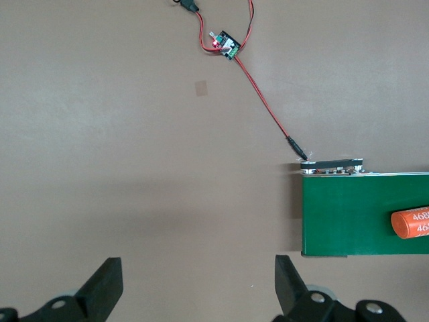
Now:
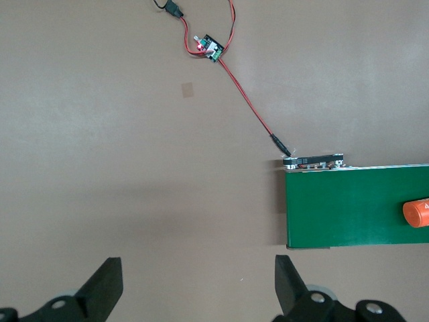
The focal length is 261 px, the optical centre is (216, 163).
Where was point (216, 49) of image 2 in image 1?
[232, 46]
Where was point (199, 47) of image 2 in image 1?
[214, 44]
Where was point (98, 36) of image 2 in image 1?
[108, 30]
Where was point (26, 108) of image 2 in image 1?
[32, 103]
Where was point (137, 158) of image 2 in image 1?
[146, 158]
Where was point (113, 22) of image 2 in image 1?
[125, 15]
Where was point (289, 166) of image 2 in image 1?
[306, 171]
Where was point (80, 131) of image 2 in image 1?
[88, 128]
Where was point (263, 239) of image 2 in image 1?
[275, 244]
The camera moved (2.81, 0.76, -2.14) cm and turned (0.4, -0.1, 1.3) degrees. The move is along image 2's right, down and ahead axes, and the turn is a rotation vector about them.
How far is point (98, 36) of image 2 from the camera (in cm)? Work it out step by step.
In image 1: (108, 30)
Lens distortion: small
Without the rotation = (108, 30) rotated by (-0.4, 0.1, -1.3) degrees = (106, 35)
Disparity in x = 106 - 98 = 8 px, too small to triangulate
Depth: about 55.0 cm
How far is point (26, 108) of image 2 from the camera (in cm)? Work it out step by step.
In image 1: (32, 103)
Lens distortion: small
Without the rotation = (32, 103) rotated by (-0.4, 0.1, -1.3) degrees = (32, 109)
Disparity in x = 32 - 26 = 6 px, too small to triangulate
Depth: about 57.6 cm
